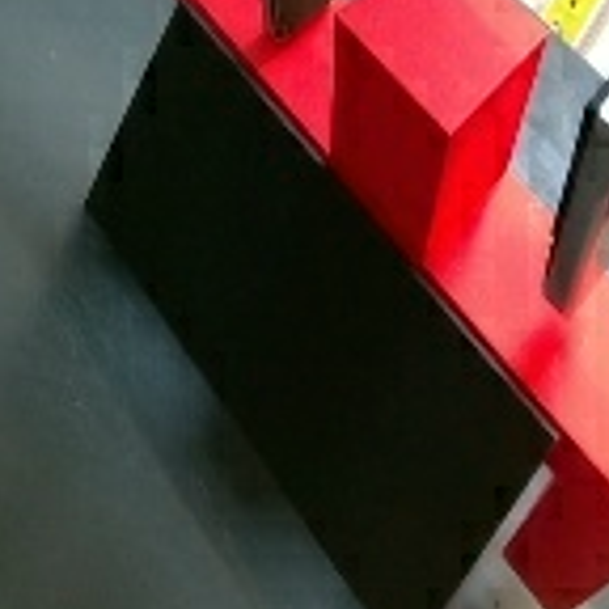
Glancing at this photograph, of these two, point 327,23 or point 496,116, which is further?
point 327,23

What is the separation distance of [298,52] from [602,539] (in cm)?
10.7

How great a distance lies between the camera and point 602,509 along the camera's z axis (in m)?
0.125

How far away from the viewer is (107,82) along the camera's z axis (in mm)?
256

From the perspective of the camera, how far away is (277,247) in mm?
154

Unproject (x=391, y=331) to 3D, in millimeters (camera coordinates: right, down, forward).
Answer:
(19, 4, 140)

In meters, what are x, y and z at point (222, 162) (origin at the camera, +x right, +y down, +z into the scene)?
(-0.019, -0.026, 0.161)

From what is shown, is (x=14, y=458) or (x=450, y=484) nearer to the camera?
(x=14, y=458)

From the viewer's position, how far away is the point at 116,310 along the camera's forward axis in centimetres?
15.9

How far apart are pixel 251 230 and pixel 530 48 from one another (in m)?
0.070

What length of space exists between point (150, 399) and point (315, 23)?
0.257 ft

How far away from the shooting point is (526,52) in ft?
0.396

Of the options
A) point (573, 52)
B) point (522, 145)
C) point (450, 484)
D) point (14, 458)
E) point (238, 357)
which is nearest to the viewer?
point (14, 458)

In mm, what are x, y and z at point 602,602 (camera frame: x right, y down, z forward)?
(108, 81, 233)

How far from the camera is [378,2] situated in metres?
0.125

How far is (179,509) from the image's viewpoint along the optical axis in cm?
12.9

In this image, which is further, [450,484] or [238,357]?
[238,357]

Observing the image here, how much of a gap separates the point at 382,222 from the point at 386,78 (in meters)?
0.031

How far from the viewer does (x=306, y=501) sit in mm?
151

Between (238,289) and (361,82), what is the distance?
0.051 m

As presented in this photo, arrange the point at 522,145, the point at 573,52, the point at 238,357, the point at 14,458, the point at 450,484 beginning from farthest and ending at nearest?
the point at 573,52
the point at 522,145
the point at 238,357
the point at 450,484
the point at 14,458

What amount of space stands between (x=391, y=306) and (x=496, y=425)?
0.029 m

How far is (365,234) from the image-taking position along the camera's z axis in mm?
145
